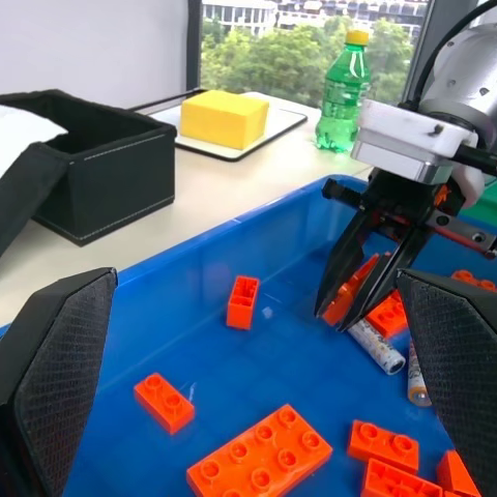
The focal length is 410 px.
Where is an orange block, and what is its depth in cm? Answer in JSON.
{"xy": [161, 399], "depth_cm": 20.8}
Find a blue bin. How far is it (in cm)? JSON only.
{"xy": [168, 330], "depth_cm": 24.9}
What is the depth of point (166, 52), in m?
0.914
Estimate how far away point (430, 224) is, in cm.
22.2
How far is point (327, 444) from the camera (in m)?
0.190
